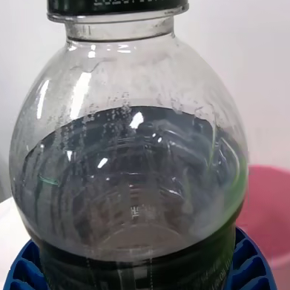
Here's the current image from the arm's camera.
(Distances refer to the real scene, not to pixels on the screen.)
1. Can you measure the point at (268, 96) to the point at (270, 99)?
0.5 cm.
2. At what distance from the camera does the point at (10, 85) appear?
96.4 cm.
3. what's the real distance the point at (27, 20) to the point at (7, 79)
30.6 cm.
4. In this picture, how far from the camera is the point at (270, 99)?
39.4 cm.
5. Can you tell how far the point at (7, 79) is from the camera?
96.2 cm.
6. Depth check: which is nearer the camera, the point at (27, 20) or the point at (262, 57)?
The point at (262, 57).
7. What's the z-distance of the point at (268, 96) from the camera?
39.3 cm.
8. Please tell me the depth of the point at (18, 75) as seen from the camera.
88.6 cm.
